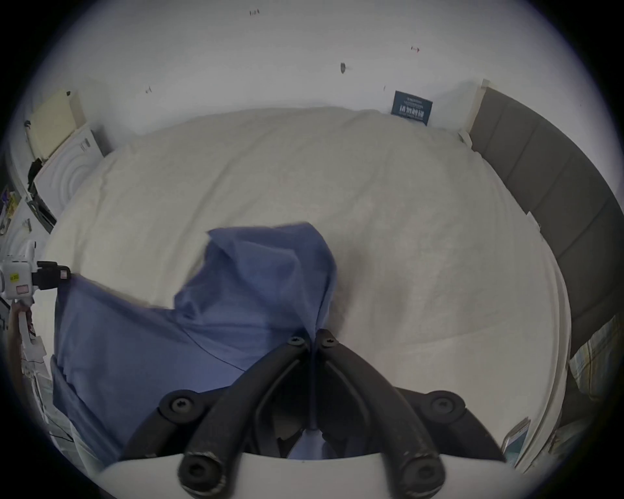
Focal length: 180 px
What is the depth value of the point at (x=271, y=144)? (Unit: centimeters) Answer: Estimated at 36 cm.
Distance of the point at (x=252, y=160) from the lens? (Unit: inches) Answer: I'd estimate 13 in.
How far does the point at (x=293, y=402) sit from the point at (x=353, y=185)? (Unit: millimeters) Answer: Looks like 279 mm.
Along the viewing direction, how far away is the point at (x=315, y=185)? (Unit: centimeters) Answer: That's 27 cm.
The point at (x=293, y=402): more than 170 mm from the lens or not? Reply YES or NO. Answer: NO
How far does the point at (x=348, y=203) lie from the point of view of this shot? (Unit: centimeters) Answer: 25 cm, roughly.
